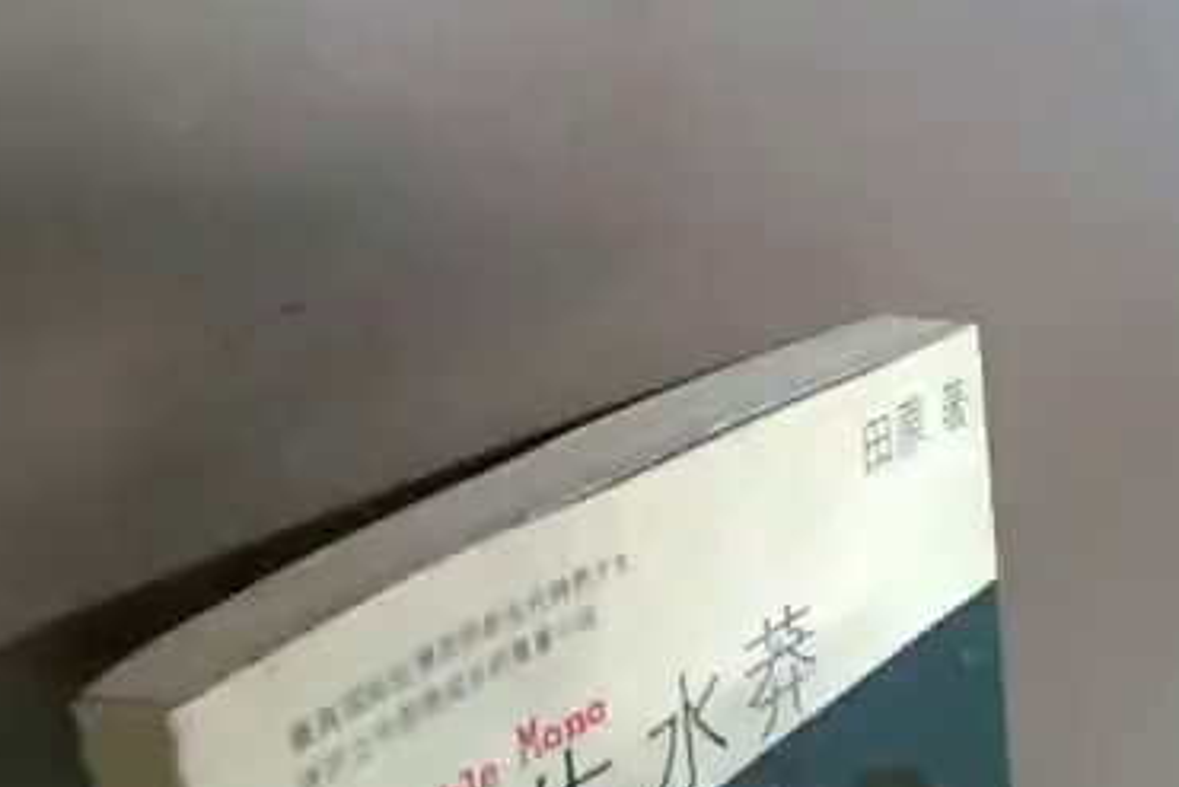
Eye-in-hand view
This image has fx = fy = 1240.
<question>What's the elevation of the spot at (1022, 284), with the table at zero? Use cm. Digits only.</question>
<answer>0.0</answer>
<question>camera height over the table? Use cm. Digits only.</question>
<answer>15.5</answer>
